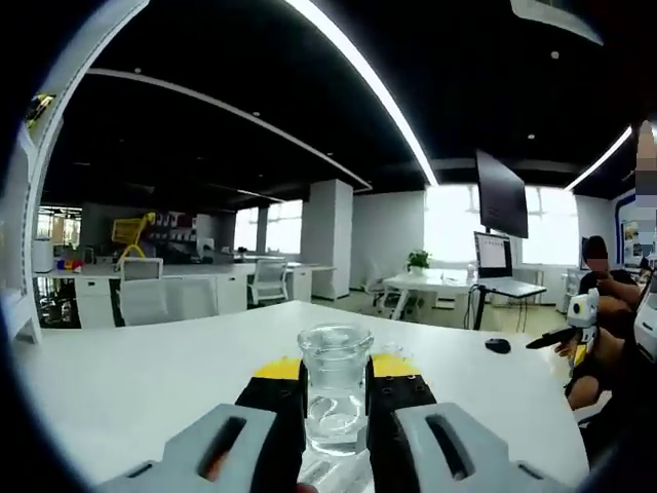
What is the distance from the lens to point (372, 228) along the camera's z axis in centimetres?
553.7

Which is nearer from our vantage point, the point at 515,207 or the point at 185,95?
the point at 515,207

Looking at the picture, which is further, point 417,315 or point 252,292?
point 252,292

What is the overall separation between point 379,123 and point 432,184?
7.017 feet

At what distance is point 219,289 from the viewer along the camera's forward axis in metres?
2.072

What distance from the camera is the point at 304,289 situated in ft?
10.477

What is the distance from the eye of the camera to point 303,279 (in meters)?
3.176

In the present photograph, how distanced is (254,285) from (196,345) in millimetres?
2055

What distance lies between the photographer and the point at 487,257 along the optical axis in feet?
2.829

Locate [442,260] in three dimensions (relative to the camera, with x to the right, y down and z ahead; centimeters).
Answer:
(242.7, 22.6, 449.3)

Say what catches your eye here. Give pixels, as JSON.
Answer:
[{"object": "white table", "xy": [154, 380]}, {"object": "small clear glass reagent bottle", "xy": [334, 385]}]

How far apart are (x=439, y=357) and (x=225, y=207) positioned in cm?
562.3

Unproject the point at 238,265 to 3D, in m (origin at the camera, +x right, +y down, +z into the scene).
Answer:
(-1.597, 0.249, 3.322)

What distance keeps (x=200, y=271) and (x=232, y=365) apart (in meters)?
2.105

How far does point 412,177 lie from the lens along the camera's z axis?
462.0 cm

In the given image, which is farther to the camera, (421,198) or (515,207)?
(421,198)

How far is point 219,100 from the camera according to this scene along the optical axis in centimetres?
181.2

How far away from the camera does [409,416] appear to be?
4.9 centimetres
